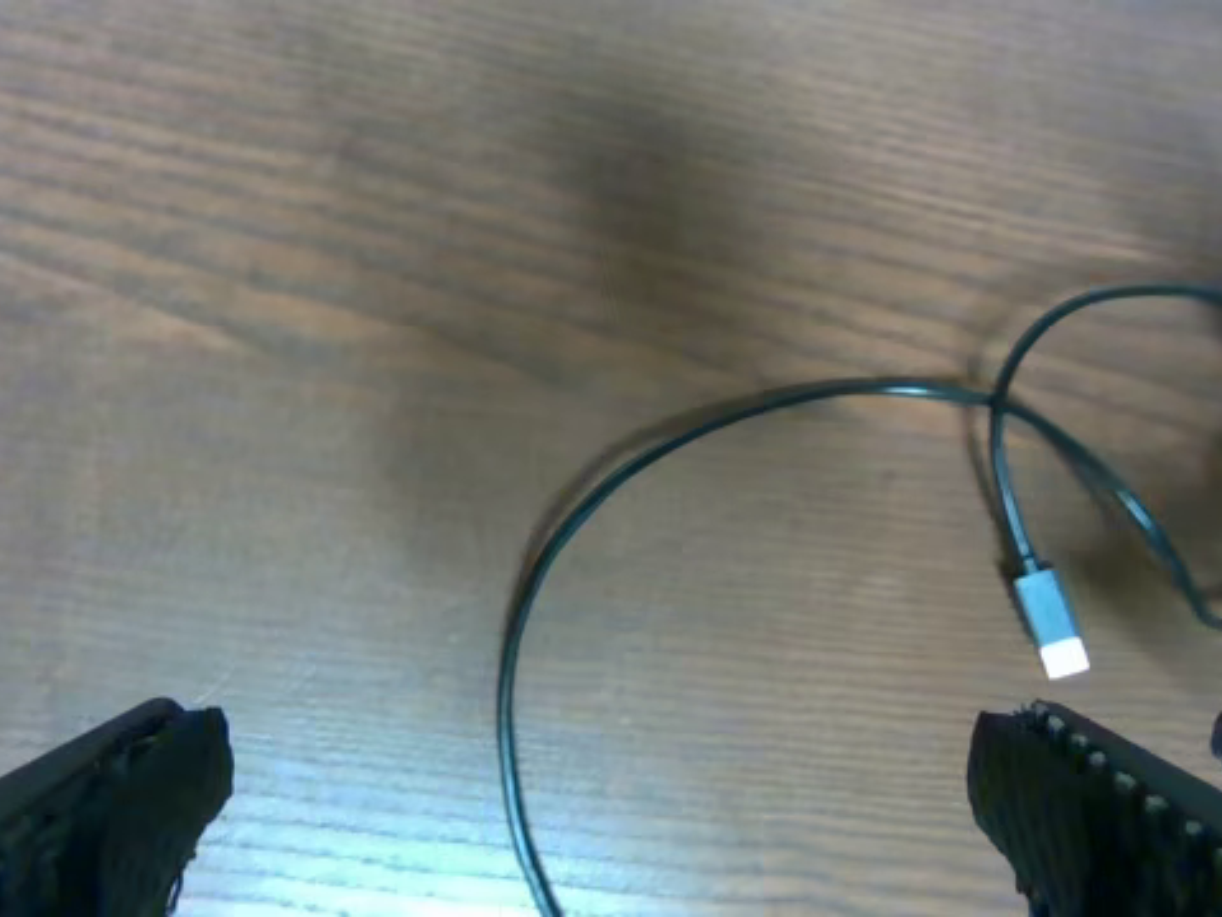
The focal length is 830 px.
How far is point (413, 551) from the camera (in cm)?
25.7
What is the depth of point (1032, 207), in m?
0.315
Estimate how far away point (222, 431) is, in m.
0.253
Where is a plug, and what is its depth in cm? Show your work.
Pixel: (1045, 607)
Edges: (1031, 572), (1072, 674)
Span in pixels = sqrt((1072 - 1031)^2 + (674 - 572)^2) = 110 px
Real span ≈ 3.8 cm
Depth = focal length * real span / span in pixels = 830 * 3.8 / 110 = 28.7 cm
